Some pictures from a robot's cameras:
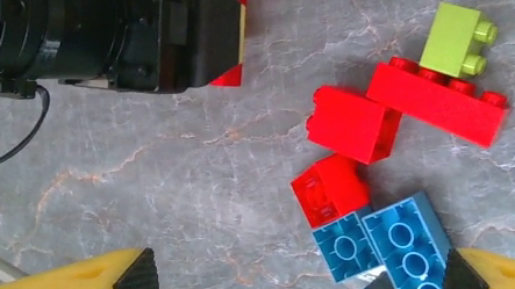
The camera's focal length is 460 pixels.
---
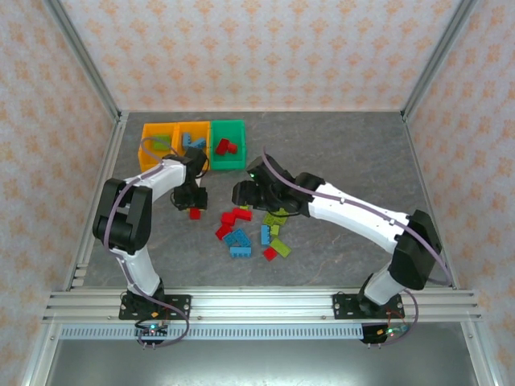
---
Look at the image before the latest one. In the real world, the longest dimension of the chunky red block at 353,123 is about five centimetres.
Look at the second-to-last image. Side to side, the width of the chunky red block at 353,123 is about three centimetres.
